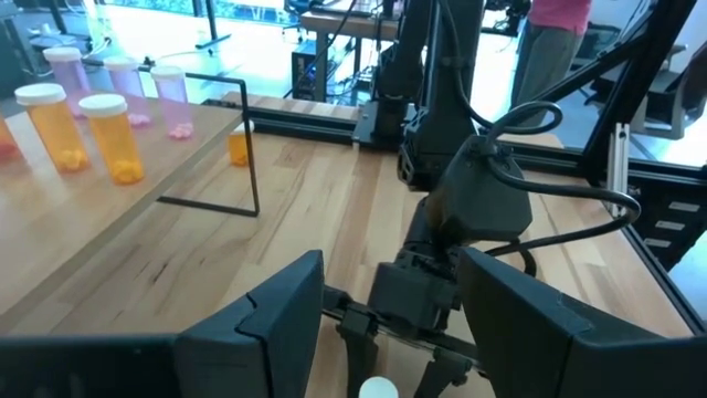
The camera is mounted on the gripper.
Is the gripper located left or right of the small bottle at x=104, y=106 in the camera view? right
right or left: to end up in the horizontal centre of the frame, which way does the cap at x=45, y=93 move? right
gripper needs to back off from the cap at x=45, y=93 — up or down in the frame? down
